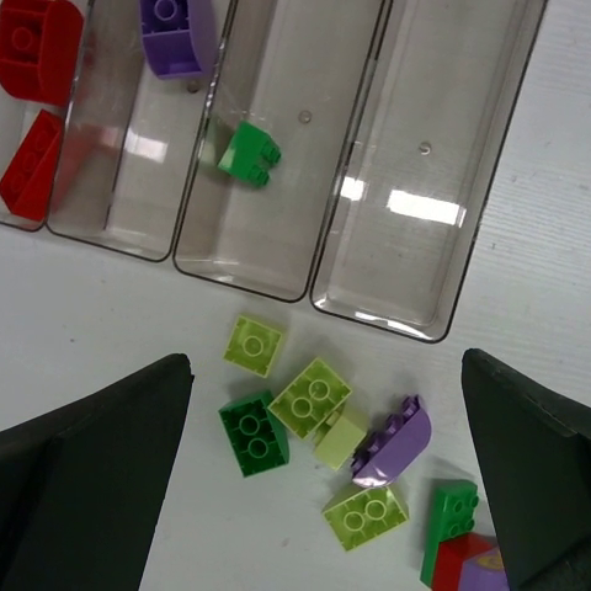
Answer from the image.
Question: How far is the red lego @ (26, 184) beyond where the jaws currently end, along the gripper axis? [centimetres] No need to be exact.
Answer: 17 centimetres.

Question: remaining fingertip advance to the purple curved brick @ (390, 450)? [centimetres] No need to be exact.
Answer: 4 centimetres.

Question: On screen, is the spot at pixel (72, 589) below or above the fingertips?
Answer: Below.

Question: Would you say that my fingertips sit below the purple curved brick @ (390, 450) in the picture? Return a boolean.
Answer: False.

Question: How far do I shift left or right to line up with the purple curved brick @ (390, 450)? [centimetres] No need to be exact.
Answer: Right by 3 centimetres.

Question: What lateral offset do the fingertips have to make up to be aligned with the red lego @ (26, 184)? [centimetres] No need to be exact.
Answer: Left by 20 centimetres.

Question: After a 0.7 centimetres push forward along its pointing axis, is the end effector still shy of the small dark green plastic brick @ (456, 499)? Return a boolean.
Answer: True

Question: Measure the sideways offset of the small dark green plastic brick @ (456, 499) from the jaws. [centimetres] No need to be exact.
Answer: Right by 8 centimetres.

